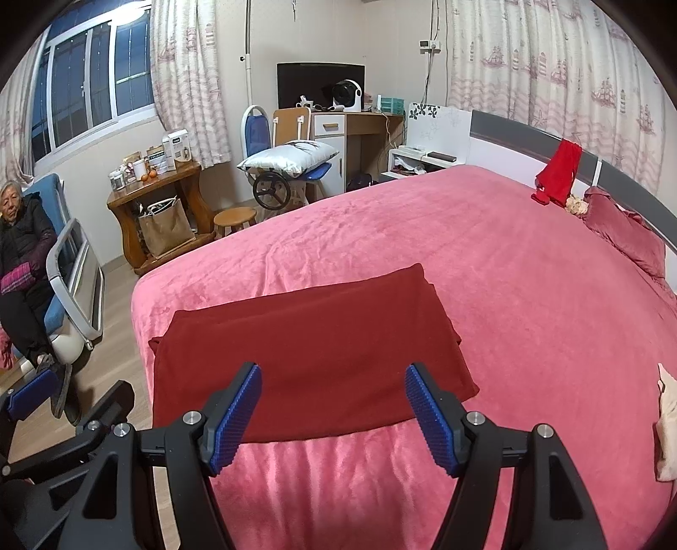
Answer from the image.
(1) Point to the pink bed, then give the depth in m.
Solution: (529, 296), 0.419 m
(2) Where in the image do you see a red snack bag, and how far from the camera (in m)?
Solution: This photo doesn't show any red snack bag.
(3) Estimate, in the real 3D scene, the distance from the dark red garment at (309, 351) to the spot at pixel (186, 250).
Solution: 1.223 m
